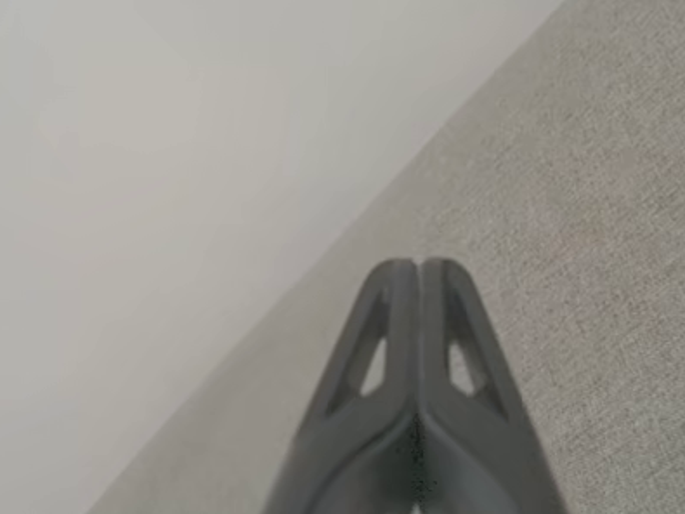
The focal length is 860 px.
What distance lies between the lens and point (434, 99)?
0.627 meters

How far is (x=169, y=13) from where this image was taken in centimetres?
58.3

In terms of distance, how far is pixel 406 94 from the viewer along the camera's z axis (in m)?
0.627

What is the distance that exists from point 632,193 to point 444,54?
35.9 centimetres

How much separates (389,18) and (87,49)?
0.211 metres

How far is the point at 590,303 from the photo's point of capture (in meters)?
0.264

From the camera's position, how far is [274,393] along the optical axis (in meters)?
0.449

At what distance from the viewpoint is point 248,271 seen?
0.682 m

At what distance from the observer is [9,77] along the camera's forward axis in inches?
23.93

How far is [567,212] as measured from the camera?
11.70 inches

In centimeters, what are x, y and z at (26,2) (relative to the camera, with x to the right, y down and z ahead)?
(-21.2, -17.1, 57.8)

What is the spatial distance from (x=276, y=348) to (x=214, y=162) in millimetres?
201

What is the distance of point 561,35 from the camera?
0.382 metres

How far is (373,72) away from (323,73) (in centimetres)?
3.7

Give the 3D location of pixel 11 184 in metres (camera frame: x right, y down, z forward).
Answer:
(-0.241, -0.053, 0.648)

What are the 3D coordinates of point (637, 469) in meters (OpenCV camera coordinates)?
(0.076, 0.054, 0.223)

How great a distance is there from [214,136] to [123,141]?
0.065 metres
